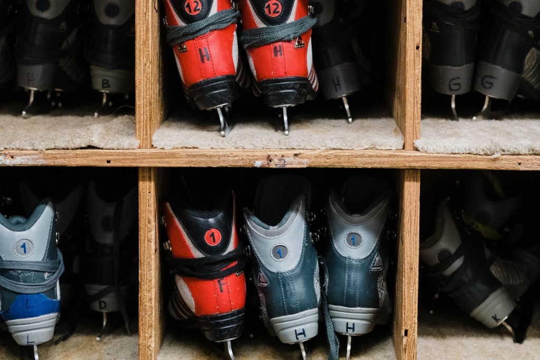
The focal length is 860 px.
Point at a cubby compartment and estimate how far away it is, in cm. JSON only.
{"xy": [254, 325], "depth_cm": 125.5}
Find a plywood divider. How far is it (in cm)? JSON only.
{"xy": [148, 266], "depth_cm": 113.4}
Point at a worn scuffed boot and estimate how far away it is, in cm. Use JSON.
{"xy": [286, 257], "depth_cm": 112.9}
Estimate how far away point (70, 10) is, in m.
1.243
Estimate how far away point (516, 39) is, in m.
1.181
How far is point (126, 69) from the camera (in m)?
1.234
